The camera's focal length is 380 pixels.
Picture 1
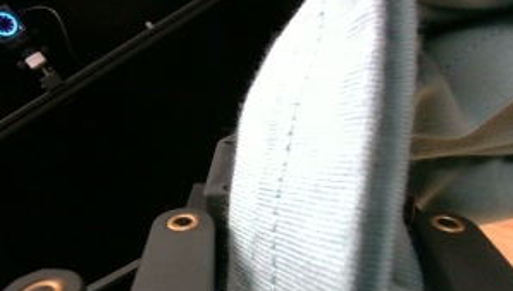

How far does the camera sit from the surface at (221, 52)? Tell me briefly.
About 44.5 inches.
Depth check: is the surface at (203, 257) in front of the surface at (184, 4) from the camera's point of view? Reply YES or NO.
YES
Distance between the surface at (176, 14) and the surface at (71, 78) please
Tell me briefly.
Looks like 13.1 inches.
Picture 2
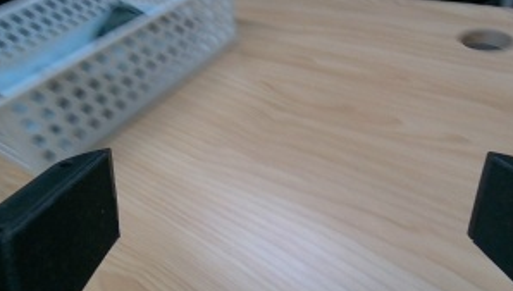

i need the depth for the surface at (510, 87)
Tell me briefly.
Close to 12.5 inches.
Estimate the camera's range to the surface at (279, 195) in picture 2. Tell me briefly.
Somewhere near 10.3 inches.
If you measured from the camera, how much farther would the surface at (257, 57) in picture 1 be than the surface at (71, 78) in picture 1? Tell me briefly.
Around 7.8 inches deeper.
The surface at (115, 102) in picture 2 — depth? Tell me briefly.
Roughly 13.0 inches from the viewpoint.
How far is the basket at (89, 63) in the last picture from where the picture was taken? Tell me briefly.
11.6 inches from the camera.
